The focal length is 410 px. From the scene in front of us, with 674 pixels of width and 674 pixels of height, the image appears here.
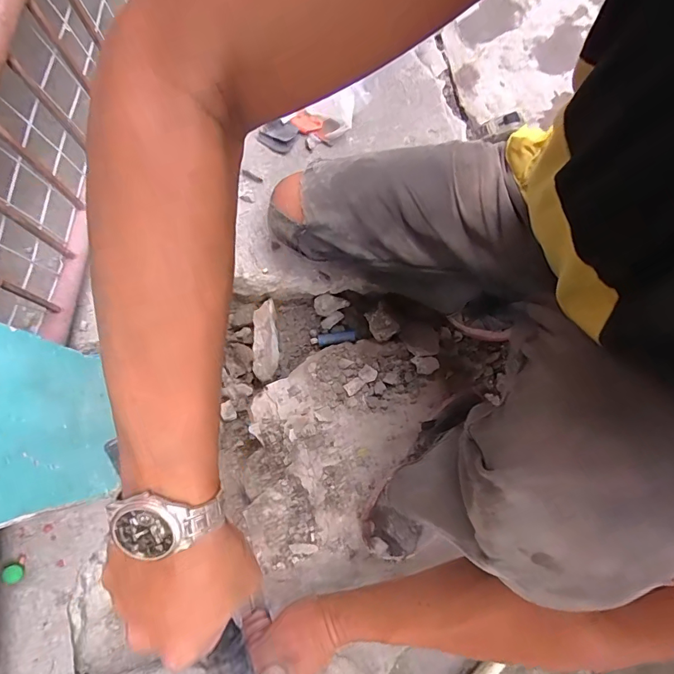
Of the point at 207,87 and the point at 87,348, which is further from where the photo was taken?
the point at 87,348

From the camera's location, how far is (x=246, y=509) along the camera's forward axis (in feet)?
2.037

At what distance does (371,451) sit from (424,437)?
10.2 centimetres

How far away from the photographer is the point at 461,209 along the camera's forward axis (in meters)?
0.525

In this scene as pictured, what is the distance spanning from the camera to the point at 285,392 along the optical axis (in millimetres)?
680

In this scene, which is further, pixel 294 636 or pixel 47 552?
pixel 47 552

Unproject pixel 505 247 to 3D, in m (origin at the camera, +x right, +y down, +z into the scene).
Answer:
(0.199, -0.106, 0.490)

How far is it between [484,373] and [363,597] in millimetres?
426

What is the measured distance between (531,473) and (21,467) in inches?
15.75

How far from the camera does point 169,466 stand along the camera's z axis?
0.744ft

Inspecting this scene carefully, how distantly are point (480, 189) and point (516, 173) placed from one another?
0.044 m

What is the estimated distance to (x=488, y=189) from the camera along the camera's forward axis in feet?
1.670

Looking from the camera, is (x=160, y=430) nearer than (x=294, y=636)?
Yes

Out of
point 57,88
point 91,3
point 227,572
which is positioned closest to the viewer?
point 227,572

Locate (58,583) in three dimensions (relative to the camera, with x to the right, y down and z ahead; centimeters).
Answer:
(-31.5, 27.9, 47.0)

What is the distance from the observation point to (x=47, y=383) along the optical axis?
40.4cm

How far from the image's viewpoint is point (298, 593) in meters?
0.575

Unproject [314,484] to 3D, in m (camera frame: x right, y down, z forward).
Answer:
(-0.034, 0.228, 0.640)

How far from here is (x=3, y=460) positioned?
33.7 centimetres

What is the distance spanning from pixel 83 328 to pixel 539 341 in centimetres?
58.5

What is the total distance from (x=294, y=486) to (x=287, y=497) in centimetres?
1.9

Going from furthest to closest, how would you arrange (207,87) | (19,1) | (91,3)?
(91,3)
(19,1)
(207,87)

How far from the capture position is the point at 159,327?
0.677 feet
